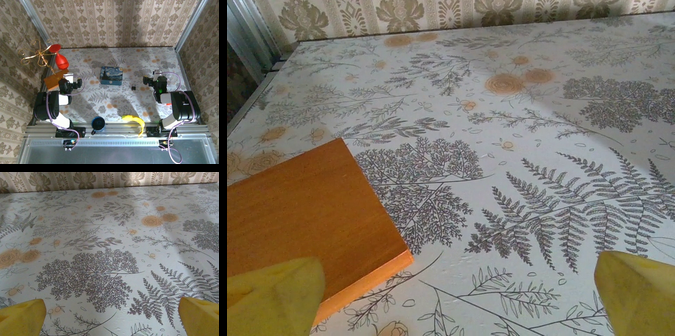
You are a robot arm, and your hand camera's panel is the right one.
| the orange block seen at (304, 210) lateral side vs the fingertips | Left. |
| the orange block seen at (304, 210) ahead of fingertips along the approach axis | 7.8 centimetres. |
